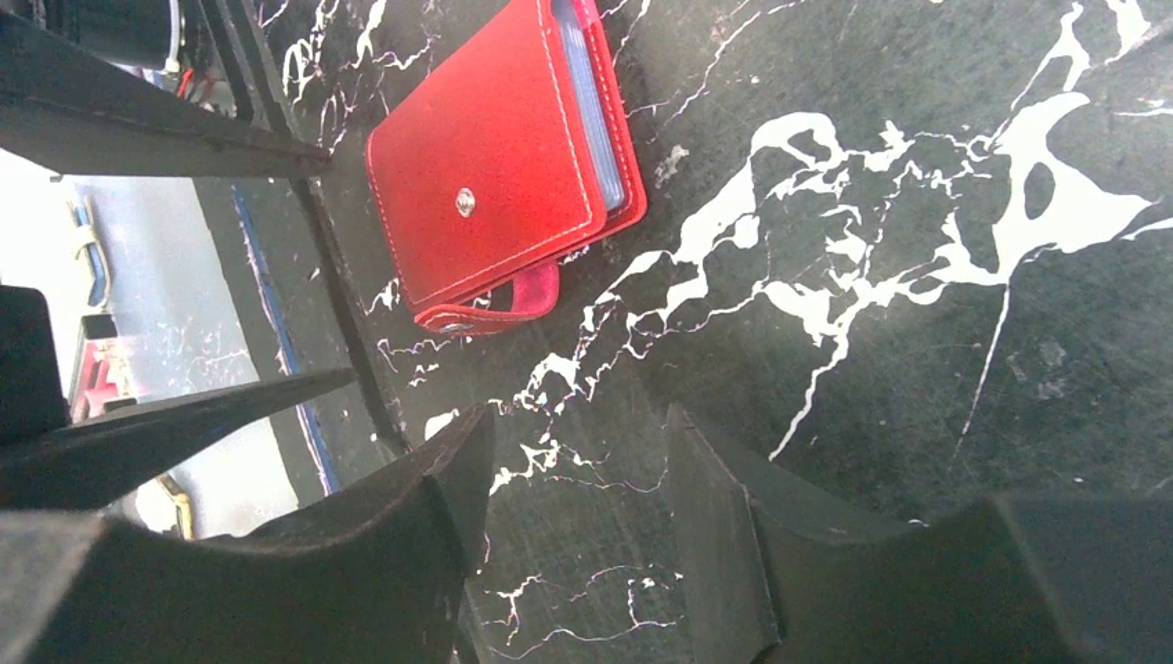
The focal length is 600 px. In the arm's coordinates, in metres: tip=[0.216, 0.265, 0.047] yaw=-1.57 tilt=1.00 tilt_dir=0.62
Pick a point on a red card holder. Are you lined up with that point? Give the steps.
Red card holder: at (486, 190)
Going straight down, the gripper lands at: (659, 392)
Gap right in the image ≈ -0.047 m
Gap up in the image ≈ 0.059 m
Image right, in the arm's axes = (cos(yaw), sin(yaw)) = (cos(-1.57), sin(-1.57)) = (0.001, -1.000)
Image up, in the arm's axes = (-sin(yaw), cos(yaw)) = (1.000, 0.001)
Move = gap right × image right + gap up × image up = -0.047 × (0.001, -1.000) + 0.059 × (1.000, 0.001) = (0.059, 0.047) m
Target = tip + move = (0.216, 0.265) + (0.059, 0.047) = (0.275, 0.312) m
Distance to move = √(0.059² + 0.047²) = 0.075 m
Lined up (within 0.02 m)? 0.075 ≥ 0.02, so no
